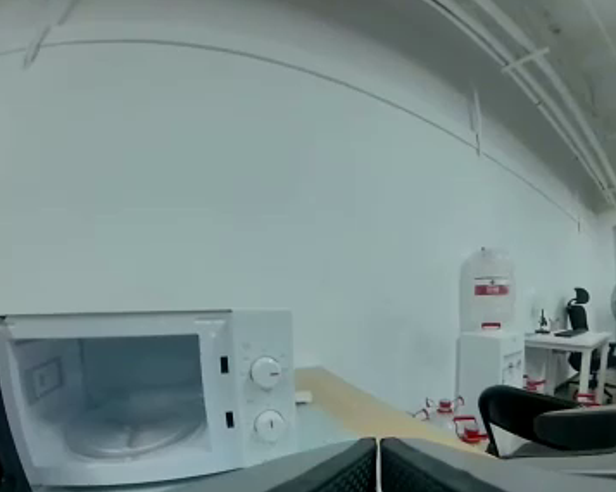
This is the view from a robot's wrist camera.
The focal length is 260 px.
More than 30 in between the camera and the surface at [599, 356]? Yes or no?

Yes

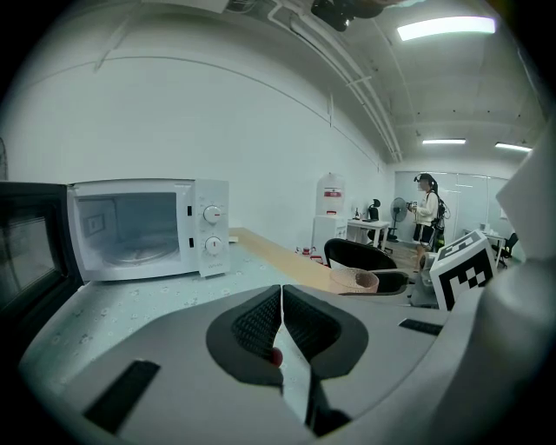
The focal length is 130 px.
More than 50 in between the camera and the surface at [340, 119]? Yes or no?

Yes

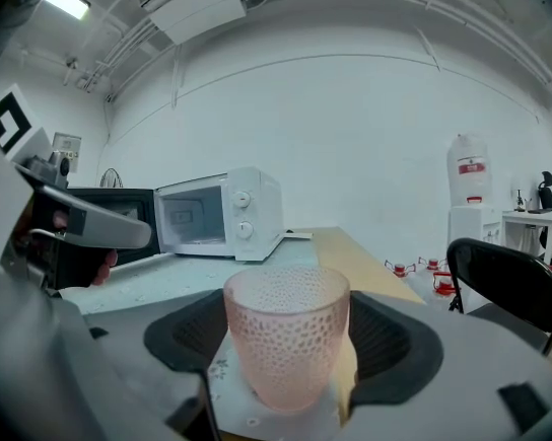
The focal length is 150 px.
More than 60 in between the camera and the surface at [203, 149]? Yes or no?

No

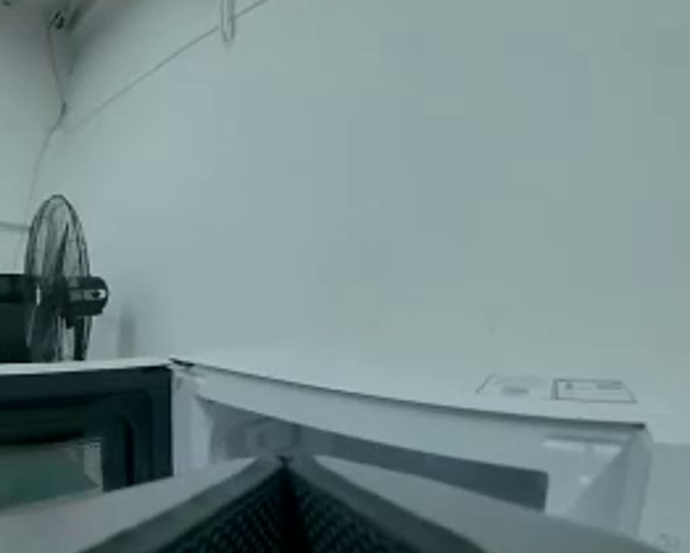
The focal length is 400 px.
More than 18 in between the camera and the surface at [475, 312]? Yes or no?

Yes

